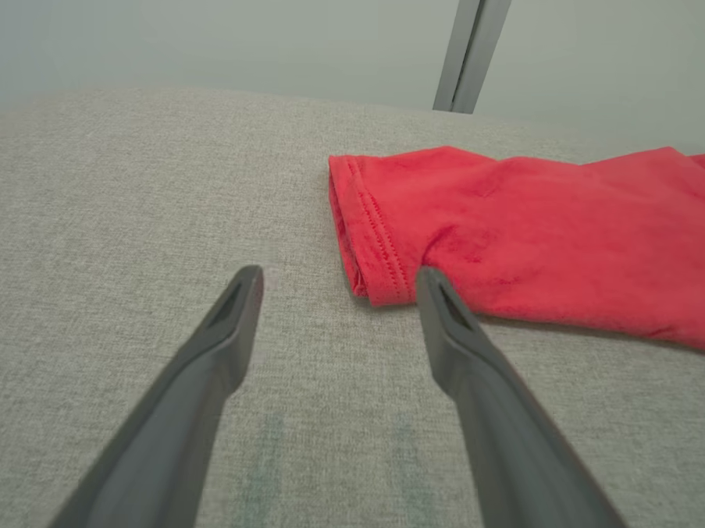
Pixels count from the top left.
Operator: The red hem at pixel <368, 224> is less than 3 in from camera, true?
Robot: No.
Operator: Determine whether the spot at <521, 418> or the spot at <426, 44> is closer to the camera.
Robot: The spot at <521, 418> is the nearer one.
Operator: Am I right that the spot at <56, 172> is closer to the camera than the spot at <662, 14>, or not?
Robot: Yes.
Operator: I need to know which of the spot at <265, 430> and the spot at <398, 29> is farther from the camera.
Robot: That's the spot at <398, 29>.
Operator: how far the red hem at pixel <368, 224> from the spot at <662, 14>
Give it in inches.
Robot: About 28.3 in.
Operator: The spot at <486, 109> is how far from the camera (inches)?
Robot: Approximately 26.7 in.
